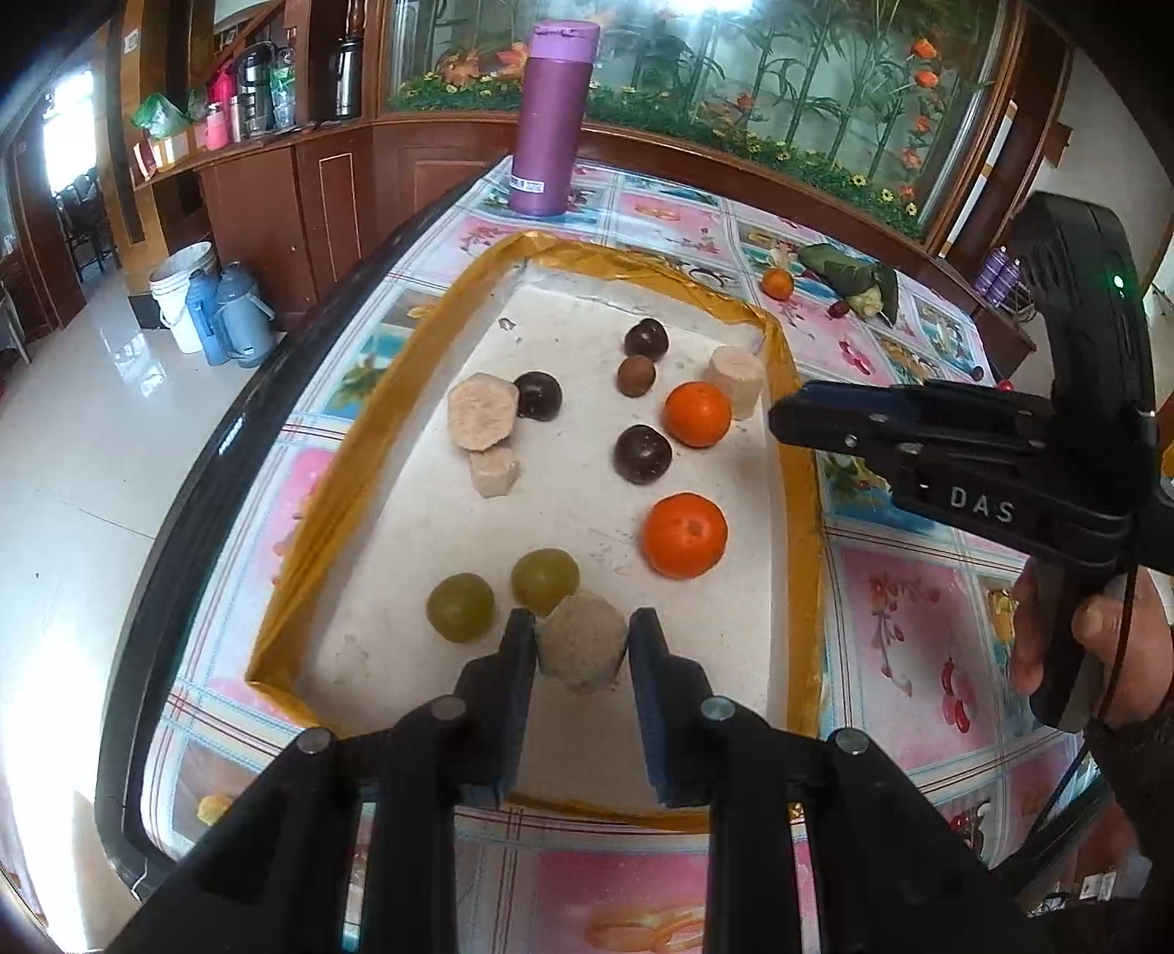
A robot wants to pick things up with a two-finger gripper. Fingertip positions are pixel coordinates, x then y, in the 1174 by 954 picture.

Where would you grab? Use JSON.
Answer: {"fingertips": [[650, 391], [736, 462]]}

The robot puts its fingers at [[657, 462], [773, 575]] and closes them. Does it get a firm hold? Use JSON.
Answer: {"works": false, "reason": "slips"}

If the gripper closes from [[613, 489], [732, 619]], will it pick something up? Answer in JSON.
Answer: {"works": true}

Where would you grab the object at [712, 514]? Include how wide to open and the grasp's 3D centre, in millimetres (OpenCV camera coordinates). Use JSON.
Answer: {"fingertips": [[624, 509], [729, 587]], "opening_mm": 57, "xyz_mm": [42, 18, 190]}

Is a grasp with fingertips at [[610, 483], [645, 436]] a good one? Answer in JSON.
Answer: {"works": true}

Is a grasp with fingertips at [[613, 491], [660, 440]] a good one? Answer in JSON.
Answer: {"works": true}

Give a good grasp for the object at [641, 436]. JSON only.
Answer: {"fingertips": [[585, 451], [690, 477]]}

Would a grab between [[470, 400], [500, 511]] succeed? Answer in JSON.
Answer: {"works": true}

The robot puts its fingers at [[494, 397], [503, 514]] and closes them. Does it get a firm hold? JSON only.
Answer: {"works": true}

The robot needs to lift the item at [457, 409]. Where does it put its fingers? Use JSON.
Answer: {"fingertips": [[426, 452], [540, 450]]}

